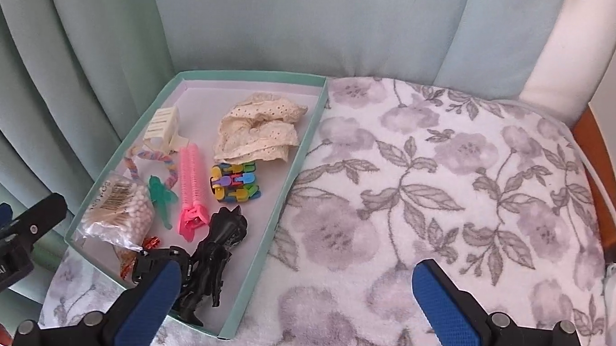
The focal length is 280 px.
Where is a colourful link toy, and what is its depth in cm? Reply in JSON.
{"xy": [234, 182], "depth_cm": 24.5}
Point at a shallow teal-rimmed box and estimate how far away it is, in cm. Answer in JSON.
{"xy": [312, 129], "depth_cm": 29.3}
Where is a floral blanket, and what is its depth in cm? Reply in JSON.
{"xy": [447, 198], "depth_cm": 23.8}
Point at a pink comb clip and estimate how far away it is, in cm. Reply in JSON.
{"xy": [192, 188], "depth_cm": 26.0}
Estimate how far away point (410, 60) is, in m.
0.305
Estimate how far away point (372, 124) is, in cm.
30.5
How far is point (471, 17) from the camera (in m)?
0.216
